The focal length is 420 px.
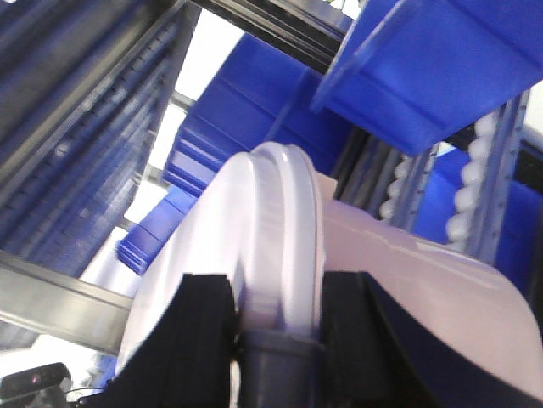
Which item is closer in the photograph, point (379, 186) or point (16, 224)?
point (379, 186)

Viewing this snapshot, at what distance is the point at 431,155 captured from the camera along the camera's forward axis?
2.045ft

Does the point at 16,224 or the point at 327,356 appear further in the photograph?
the point at 16,224

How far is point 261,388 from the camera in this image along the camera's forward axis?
0.090 m

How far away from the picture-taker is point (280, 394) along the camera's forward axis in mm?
89

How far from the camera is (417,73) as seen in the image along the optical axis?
46.2 cm

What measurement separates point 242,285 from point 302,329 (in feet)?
0.070

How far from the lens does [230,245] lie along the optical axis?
0.474 ft

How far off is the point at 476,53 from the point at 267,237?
0.398m

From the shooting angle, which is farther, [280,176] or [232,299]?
[280,176]

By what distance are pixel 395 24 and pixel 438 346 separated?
41.7cm

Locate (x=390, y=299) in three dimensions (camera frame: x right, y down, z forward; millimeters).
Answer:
(27, 25, 95)

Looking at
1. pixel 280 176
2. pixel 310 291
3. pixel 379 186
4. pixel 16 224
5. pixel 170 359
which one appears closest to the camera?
pixel 170 359

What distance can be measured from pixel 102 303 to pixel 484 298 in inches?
15.93

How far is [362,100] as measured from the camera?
53.7cm

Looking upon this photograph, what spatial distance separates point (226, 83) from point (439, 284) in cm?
85.9

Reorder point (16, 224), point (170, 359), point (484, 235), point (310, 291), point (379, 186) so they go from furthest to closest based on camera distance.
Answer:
point (16, 224) → point (379, 186) → point (484, 235) → point (310, 291) → point (170, 359)

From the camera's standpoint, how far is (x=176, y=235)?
24.9 cm

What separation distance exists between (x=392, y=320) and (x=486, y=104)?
478 mm

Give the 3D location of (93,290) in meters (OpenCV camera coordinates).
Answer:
(-0.195, 0.110, 0.466)

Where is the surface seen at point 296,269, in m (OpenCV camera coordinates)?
(0.007, 0.021, 0.109)

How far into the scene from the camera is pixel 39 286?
17.74 inches

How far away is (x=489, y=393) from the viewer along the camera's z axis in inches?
2.56
